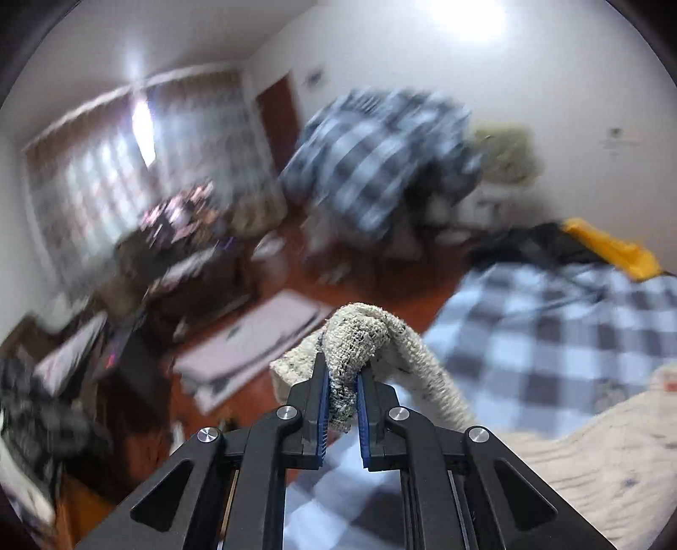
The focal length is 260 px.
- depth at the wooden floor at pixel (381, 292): 154.6 cm
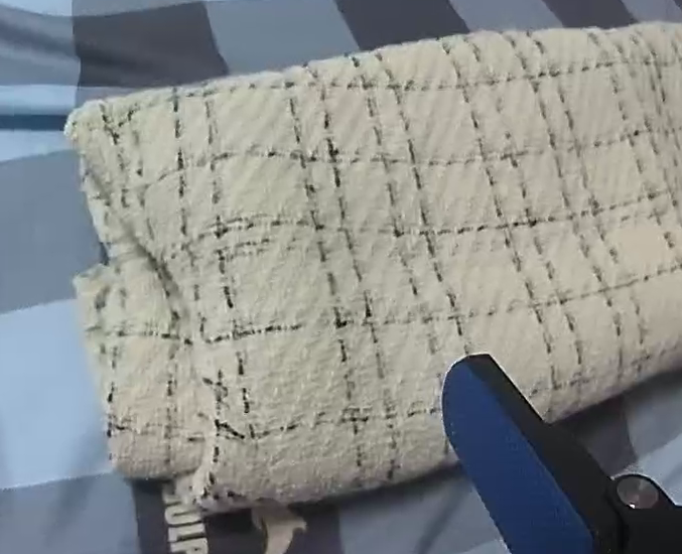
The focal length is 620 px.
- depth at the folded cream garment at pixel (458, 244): 24.9 cm
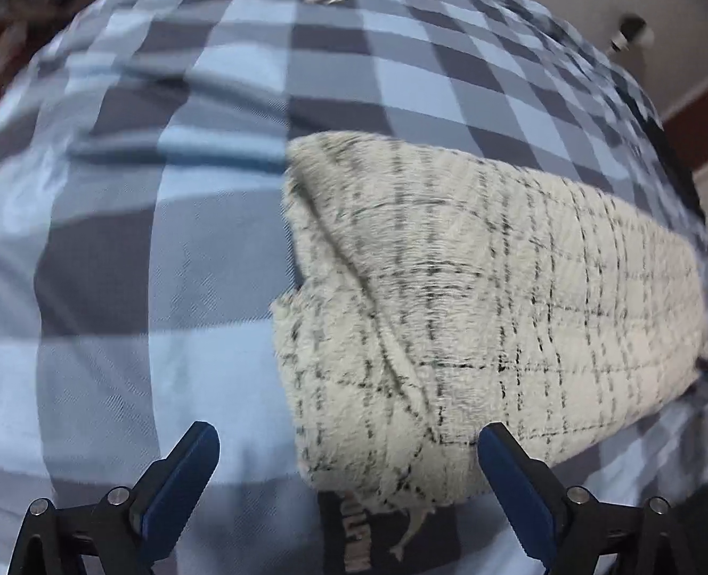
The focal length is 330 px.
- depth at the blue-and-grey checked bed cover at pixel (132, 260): 14.8 cm
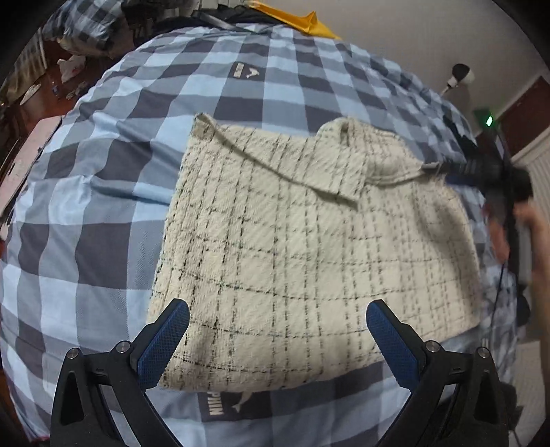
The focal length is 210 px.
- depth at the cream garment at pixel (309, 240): 19.9 cm
